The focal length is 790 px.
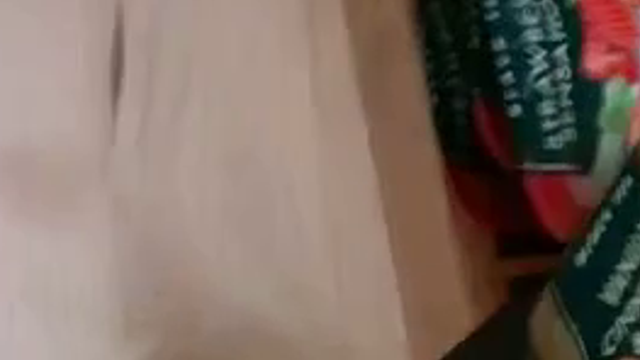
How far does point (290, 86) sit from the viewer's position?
0.647 ft

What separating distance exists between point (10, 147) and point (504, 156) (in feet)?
0.35

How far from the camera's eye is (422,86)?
0.14 metres

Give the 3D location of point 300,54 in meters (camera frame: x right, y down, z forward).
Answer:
(-0.004, -0.030, 0.199)

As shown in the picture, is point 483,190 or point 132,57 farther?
point 132,57

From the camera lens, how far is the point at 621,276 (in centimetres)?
12.7

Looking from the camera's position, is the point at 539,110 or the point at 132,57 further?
the point at 132,57

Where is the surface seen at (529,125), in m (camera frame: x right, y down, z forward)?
(0.037, -0.010, 0.136)

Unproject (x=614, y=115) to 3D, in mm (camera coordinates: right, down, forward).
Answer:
(55, -12, 140)

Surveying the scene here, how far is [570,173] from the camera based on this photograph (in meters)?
0.14

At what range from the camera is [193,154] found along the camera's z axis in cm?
19.0

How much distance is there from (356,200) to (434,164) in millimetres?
51

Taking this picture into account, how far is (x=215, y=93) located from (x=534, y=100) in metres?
0.08

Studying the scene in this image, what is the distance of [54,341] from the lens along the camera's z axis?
0.18 meters

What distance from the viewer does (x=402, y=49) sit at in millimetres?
150

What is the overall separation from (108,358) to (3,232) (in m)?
0.03

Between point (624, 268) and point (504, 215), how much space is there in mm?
23

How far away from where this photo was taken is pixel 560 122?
0.14 meters

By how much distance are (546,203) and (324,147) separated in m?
0.07

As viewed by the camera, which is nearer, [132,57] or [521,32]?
[521,32]

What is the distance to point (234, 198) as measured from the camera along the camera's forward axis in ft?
0.62
